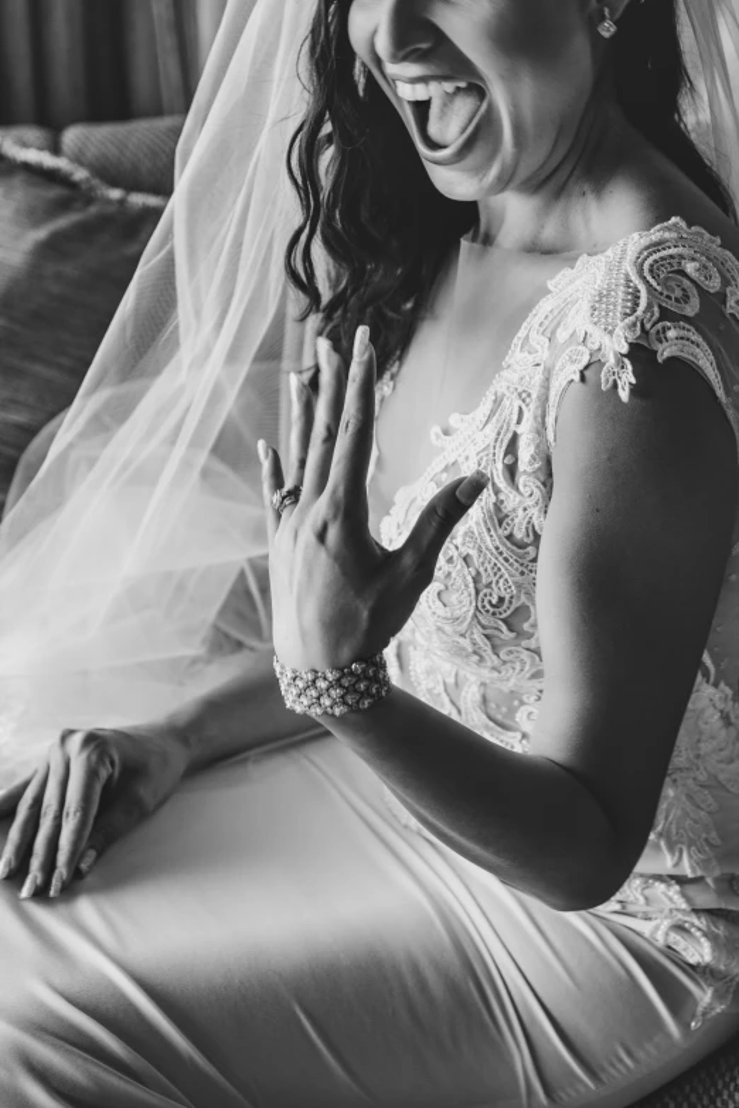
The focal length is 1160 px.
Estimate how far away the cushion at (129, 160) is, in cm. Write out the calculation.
Opposite edges: (60, 152), (175, 152)
True span: about 17.3 cm
Span in pixels = 175 - 60 = 115 px
Distance from the camera = focal length * true span / span in pixels = 1160 * 17.3 / 115 = 174.5 cm
